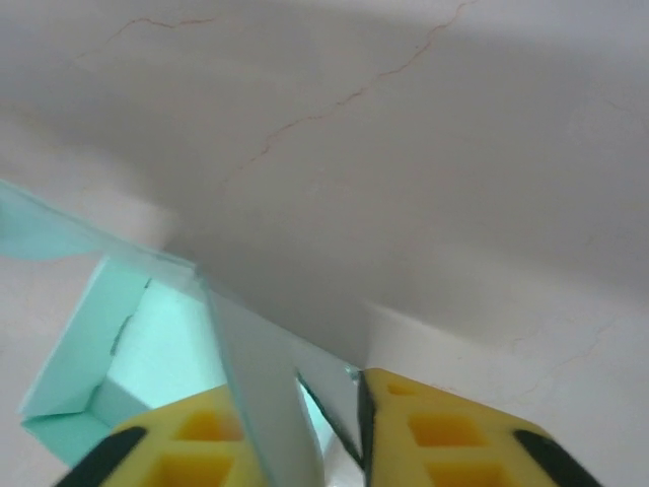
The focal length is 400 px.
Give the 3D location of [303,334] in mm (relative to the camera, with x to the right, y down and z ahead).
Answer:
(-10, 50, 221)

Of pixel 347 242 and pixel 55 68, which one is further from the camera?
pixel 55 68

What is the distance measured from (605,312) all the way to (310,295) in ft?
0.466

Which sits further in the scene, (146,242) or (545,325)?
(146,242)

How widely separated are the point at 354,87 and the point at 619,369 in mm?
193

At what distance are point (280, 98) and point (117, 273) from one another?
14.1 cm

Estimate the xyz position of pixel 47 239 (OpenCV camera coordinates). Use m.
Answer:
(-0.202, -0.003, 0.289)

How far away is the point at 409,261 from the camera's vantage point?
0.686ft

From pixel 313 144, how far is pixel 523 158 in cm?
11.3

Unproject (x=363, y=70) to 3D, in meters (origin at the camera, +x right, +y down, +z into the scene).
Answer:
(0.024, -0.101, 0.231)

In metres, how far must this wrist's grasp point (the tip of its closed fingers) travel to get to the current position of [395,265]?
0.125

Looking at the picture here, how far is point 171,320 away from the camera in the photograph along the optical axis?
0.239 meters

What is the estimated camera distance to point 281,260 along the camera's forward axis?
23.1 centimetres

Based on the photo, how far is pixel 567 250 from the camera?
18.7cm

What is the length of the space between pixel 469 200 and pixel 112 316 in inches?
8.27

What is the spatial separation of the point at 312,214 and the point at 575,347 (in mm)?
146

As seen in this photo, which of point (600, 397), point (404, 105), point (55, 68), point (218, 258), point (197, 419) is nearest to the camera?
point (197, 419)

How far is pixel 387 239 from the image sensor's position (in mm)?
214

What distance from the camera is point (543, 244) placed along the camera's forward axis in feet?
0.626

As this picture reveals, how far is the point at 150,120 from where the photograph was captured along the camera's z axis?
0.275 metres

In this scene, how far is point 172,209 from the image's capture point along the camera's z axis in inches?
10.19

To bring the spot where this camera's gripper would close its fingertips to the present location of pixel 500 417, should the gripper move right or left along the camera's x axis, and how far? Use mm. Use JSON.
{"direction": "right", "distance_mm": 29}

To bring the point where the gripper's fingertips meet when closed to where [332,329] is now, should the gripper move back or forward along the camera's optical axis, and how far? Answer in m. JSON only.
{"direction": "forward", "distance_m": 0.122}

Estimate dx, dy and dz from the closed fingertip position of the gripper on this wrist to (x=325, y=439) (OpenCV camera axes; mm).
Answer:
(0, 64, 103)

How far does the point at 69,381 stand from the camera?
22.5cm

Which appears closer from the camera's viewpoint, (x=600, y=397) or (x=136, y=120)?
(x=600, y=397)

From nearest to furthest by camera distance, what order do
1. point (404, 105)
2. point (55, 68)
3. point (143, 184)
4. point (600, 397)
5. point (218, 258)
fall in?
1. point (600, 397)
2. point (404, 105)
3. point (218, 258)
4. point (143, 184)
5. point (55, 68)
